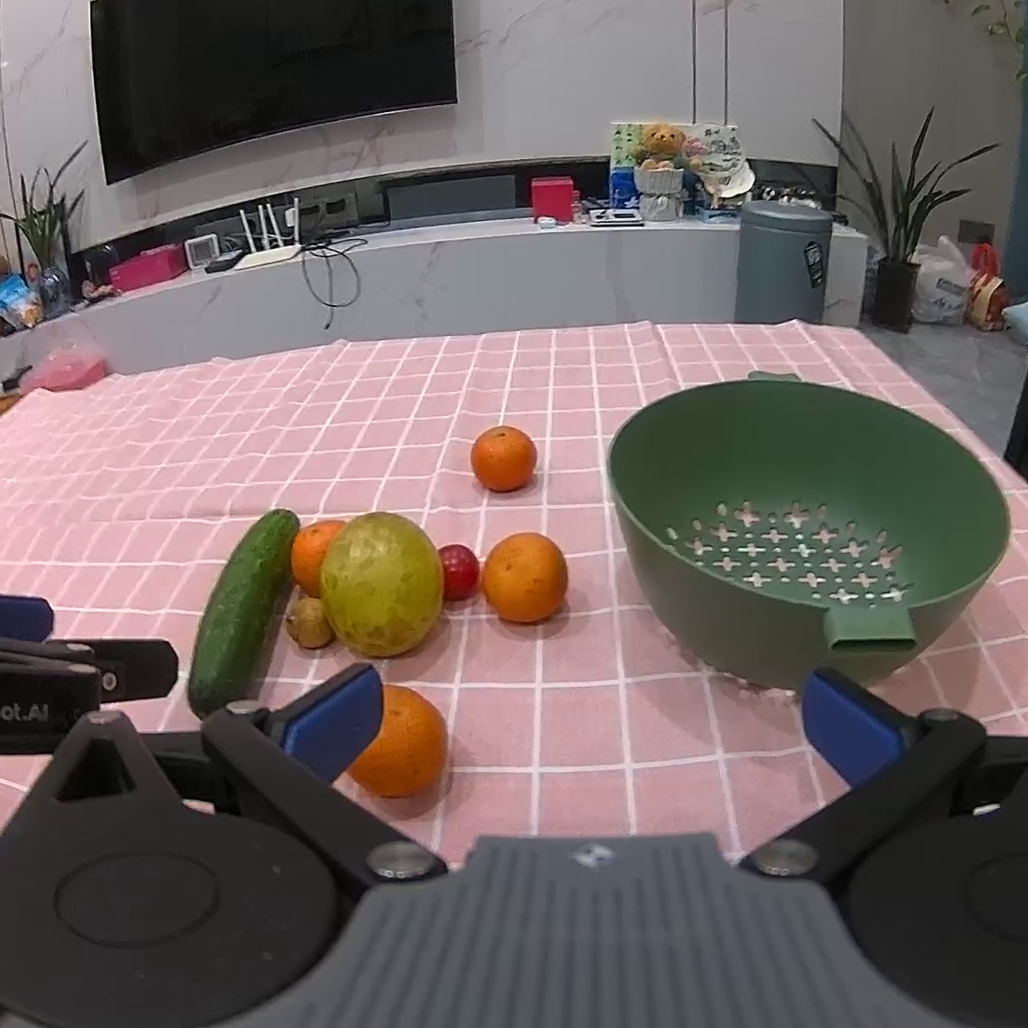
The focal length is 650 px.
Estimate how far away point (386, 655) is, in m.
0.300
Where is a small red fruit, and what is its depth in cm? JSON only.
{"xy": [458, 571], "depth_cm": 33.9}
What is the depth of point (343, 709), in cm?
11.2
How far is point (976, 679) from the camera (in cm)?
28.3
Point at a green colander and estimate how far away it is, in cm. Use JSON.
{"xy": [804, 541], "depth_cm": 38.0}
